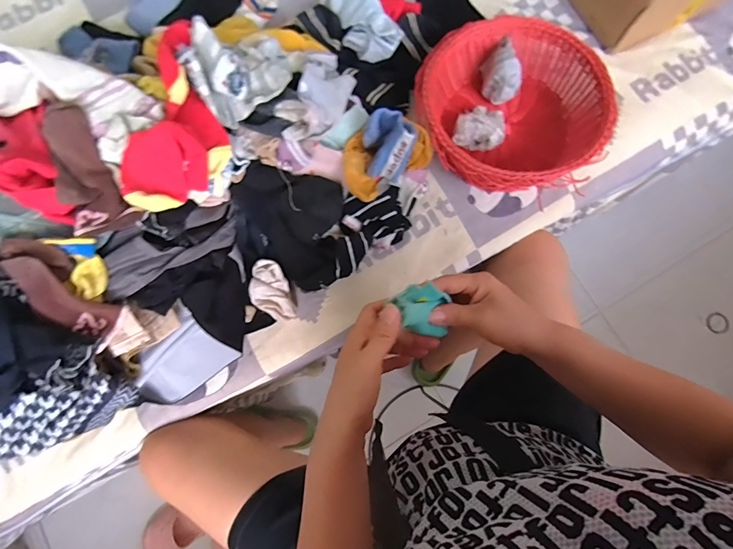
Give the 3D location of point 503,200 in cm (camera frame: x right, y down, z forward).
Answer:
(22.4, -12.1, 62.7)

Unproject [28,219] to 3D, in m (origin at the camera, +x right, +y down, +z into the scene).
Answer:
(-0.381, -0.062, 0.431)

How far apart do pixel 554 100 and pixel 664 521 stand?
0.641m

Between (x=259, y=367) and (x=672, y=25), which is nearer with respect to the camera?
(x=259, y=367)

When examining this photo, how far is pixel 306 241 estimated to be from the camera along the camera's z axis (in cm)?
53.8

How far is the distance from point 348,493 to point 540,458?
0.197 meters

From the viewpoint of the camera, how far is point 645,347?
102.3cm

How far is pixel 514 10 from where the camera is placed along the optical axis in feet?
2.302

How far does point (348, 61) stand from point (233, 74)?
9.49 inches

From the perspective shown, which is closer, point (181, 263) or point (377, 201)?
point (181, 263)

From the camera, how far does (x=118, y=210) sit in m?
0.433

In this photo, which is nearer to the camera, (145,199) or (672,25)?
(145,199)

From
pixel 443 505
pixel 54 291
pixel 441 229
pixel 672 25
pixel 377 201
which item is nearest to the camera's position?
pixel 443 505

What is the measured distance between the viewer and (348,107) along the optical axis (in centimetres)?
54.7

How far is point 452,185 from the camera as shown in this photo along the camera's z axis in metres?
0.628

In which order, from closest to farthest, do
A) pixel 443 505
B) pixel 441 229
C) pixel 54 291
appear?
pixel 443 505
pixel 54 291
pixel 441 229

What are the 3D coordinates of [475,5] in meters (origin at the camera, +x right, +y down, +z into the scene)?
(0.200, -0.497, 0.706)

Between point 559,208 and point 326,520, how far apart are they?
0.568 meters

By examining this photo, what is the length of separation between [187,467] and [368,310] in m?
0.356

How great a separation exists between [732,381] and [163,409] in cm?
133.4

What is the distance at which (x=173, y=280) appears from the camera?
0.495 meters

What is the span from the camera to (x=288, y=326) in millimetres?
587

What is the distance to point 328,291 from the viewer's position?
0.598 metres
